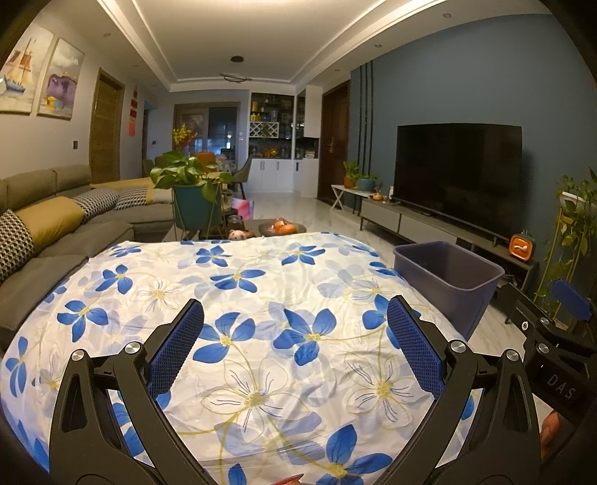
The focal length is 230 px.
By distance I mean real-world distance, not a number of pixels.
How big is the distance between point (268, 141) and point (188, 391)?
5.03 m

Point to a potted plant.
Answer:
[190,194]

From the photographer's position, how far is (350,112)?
3133 mm

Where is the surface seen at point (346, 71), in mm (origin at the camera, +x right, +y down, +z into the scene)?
(803, -2735, 2941)

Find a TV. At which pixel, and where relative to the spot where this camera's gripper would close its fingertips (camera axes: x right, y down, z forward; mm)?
[457, 172], offset (1293, -566, 1314)

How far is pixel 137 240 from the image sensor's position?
133.1cm

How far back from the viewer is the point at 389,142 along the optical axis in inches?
95.34

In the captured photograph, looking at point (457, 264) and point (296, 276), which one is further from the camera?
point (457, 264)

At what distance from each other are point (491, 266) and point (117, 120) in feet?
13.03

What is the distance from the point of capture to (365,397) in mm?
190

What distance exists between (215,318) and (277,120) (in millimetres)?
5011

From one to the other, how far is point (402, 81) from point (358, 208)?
73.17 inches

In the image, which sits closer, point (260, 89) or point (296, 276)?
point (296, 276)

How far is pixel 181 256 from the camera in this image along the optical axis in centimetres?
46.1

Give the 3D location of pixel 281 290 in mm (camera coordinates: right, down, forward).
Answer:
(-25, 85, 365)

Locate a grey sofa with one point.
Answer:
(84, 241)

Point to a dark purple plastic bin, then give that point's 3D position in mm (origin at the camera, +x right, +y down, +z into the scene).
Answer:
(448,274), at (413, 100, 518)

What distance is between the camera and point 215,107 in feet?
13.47

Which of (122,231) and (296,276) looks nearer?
(296,276)

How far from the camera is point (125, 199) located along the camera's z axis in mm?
1586

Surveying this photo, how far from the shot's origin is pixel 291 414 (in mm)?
173
